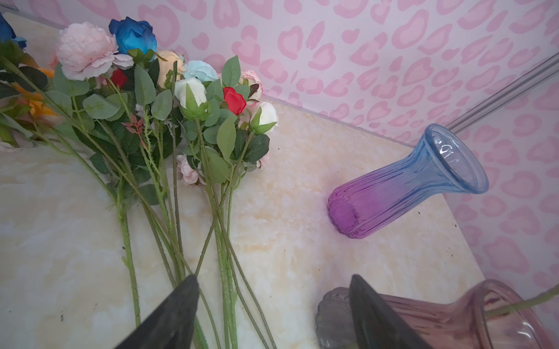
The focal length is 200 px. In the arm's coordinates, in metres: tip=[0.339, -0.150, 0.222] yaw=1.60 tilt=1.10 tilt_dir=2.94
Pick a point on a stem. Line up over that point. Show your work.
Stem: pixel (498, 311)
Spot straight below the gripper: (203, 305)
Gap right in the image ≈ 0.227 m
Gap up in the image ≈ -0.011 m
Image right, in the arm's axes = (cos(yaw), sin(yaw)) = (cos(1.60), sin(1.60)) = (-0.029, 1.000)
Image up, in the arm's axes = (-sin(yaw), cos(yaw)) = (-1.000, -0.029)
Move = gap right × image right + gap up × image up = 0.227 × (-0.029, 1.000) + (-0.011) × (-1.000, -0.029) = (0.004, 0.227) m
New position = tip + move = (0.339, -0.150) + (0.004, 0.227) = (0.343, 0.077) m
Length of the move = √(0.004² + 0.227²) = 0.227 m
Lined up before the move (within 0.02 m)? 0.227 ≥ 0.02, so no
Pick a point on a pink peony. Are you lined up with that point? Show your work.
Pink peony: pixel (86, 47)
Spot straight below the gripper: (203, 305)
Gap right in the image ≈ -0.193 m
Gap up in the image ≈ 0.238 m
Image right, in the arm's axes = (cos(yaw), sin(yaw)) = (cos(1.60), sin(1.60)) = (-0.029, 1.000)
Image up, in the arm's axes = (-sin(yaw), cos(yaw)) = (-1.000, -0.029)
Move = gap right × image right + gap up × image up = -0.193 × (-0.029, 1.000) + 0.238 × (-1.000, -0.029) = (-0.232, -0.200) m
New position = tip + move = (0.339, -0.150) + (-0.232, -0.200) = (0.107, -0.350) m
Length of the move = √((-0.232)² + (-0.200)²) = 0.306 m
Lined up (within 0.02 m)? 0.306 ≥ 0.02, so no
